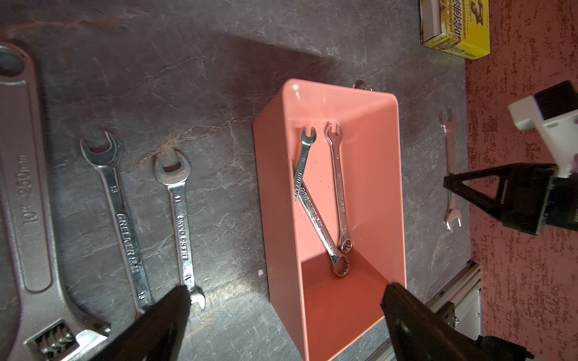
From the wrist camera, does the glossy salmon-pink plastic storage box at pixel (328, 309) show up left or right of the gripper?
right
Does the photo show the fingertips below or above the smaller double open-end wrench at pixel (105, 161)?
below
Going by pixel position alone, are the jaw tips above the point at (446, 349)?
yes
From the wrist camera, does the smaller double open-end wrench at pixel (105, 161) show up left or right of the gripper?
left
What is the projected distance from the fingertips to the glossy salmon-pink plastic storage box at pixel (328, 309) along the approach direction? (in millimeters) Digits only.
90
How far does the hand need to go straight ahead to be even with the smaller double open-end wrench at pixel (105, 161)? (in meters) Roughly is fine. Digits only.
0.09
